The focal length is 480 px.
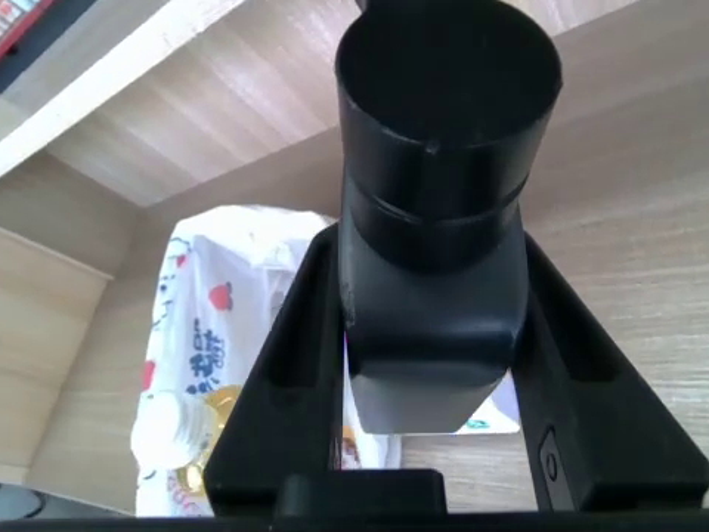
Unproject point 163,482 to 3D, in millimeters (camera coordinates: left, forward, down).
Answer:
(129, 326, 146)

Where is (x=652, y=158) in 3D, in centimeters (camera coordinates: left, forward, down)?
(-22.4, 34.9, -8.1)

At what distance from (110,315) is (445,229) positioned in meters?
0.83

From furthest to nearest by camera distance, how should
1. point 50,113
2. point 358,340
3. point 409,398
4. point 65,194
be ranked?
point 65,194 → point 50,113 → point 409,398 → point 358,340

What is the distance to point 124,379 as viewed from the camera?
66.5 centimetres

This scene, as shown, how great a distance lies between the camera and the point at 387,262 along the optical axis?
0.298ft

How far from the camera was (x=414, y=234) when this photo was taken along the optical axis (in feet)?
0.26

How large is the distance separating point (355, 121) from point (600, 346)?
6.0cm

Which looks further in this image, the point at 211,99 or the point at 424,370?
the point at 211,99

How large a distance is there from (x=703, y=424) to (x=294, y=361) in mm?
277

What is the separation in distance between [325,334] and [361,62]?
5.0 centimetres

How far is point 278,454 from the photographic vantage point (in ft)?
0.23

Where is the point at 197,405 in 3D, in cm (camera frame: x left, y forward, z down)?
(8.9, 27.4, 7.9)

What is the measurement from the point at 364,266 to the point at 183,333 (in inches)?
15.29

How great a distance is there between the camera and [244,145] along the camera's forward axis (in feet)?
2.32

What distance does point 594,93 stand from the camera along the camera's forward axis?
0.41 meters

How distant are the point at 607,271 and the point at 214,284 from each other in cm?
37.5

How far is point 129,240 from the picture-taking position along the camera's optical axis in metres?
0.89

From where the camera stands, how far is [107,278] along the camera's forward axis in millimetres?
863

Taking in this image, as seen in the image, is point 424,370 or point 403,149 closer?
point 403,149

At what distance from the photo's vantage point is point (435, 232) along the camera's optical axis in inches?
3.05

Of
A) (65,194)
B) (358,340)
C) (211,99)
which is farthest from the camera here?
(65,194)
